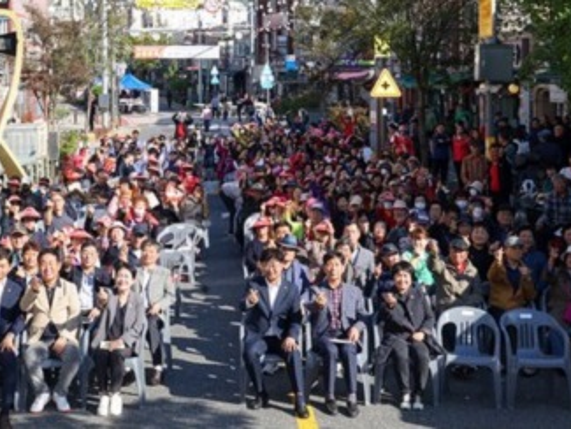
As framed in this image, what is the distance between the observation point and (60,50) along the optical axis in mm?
45674

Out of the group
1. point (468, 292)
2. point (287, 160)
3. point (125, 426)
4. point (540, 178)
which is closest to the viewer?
point (125, 426)

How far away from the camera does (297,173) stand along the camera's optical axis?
71.6 ft

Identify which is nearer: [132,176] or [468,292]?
[468,292]

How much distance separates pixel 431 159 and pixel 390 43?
9.20 ft

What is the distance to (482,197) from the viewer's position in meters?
16.8

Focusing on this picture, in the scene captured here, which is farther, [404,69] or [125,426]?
[404,69]

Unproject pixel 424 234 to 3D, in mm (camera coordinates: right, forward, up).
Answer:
(1336, 12834, -195)

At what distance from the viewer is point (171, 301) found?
12065mm

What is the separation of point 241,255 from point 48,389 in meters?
9.10

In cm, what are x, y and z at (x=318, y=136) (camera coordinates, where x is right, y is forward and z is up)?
(79, 3161, 187)

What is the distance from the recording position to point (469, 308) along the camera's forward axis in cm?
1128

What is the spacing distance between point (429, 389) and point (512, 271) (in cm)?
164

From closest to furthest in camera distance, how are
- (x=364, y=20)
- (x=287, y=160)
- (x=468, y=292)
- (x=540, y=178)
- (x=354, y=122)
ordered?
(x=468, y=292) → (x=540, y=178) → (x=287, y=160) → (x=364, y=20) → (x=354, y=122)

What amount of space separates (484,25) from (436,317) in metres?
8.95

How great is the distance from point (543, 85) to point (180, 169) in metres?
11.6

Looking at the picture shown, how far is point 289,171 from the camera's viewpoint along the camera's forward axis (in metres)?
21.5

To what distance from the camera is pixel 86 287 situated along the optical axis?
38.9ft

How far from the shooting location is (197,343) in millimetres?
13151

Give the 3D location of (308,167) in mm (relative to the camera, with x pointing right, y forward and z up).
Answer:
(393, 22839, 805)

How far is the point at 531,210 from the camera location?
1817 cm

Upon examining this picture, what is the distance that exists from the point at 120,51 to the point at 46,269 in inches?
1873

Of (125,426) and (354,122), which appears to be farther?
(354,122)
